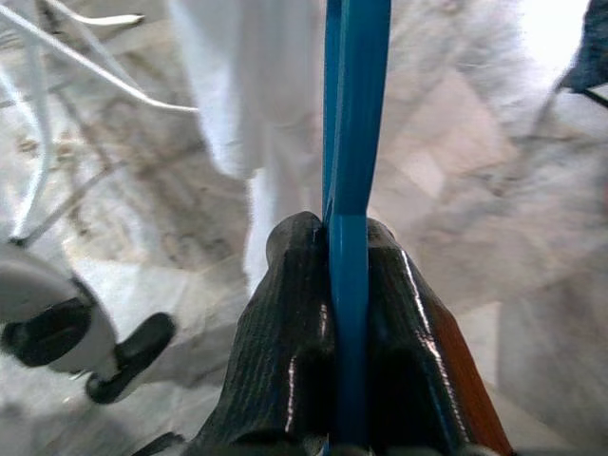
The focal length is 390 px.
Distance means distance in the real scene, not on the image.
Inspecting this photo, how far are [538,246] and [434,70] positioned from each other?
21.11 inches

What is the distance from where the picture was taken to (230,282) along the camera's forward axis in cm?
77.8

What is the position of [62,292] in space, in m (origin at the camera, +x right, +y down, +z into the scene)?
(-0.266, 0.074, 0.422)

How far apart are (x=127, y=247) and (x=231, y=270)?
0.234 meters

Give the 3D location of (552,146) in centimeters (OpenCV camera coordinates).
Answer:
(60.6, -19.0, 93.5)

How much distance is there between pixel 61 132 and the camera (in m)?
0.966

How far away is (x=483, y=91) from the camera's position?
101.4cm

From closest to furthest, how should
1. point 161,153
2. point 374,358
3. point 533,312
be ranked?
point 374,358 < point 533,312 < point 161,153

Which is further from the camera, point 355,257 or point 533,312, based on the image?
point 533,312

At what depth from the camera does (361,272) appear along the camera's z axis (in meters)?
0.063

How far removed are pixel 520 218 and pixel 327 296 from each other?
934 millimetres

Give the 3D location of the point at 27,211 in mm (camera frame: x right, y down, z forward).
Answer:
(-581, -28, 805)

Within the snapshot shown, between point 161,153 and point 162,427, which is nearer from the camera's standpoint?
point 162,427

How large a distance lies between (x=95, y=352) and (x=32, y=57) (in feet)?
1.722

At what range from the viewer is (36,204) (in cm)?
82.1

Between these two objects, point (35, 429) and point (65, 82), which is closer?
point (35, 429)

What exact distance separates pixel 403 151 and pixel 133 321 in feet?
2.304

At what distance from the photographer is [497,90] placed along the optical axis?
3.330 feet

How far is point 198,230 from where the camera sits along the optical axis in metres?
0.837

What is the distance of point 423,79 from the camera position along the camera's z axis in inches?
40.71

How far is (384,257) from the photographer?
0.230 feet

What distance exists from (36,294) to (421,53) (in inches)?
42.12

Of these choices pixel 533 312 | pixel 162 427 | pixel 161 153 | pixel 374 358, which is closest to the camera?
pixel 374 358
